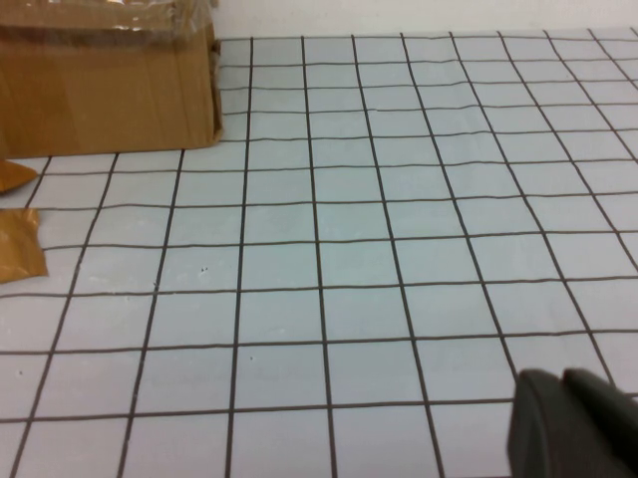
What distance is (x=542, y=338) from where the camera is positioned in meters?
0.347

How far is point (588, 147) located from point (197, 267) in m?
0.324

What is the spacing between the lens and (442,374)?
1.070 feet

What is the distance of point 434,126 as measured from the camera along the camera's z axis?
0.504m

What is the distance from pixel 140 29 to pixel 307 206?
0.155 metres

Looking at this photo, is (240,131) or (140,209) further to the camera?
(240,131)

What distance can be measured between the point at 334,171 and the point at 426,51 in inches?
8.67

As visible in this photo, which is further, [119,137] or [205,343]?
[119,137]

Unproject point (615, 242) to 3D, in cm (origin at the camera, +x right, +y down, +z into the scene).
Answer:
(19.9, -0.7, 40.6)

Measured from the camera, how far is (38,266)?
1.215ft

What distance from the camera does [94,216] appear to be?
409mm

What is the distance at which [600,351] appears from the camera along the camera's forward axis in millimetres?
342

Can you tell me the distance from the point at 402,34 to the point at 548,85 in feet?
0.521

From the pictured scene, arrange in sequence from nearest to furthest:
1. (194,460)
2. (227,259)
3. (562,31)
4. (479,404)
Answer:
(194,460)
(479,404)
(227,259)
(562,31)

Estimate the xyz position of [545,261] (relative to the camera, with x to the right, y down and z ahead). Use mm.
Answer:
(147, 5, 391)

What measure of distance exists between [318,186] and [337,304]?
115 mm

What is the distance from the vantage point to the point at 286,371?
1.063 ft

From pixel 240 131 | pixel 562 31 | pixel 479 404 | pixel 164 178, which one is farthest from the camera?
pixel 562 31

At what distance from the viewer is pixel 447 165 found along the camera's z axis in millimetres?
465

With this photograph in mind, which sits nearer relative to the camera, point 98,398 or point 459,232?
point 98,398

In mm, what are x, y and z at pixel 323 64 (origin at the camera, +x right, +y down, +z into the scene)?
(6, -180, 577)

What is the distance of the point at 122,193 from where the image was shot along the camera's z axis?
1.402ft

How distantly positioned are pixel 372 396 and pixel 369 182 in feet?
0.602
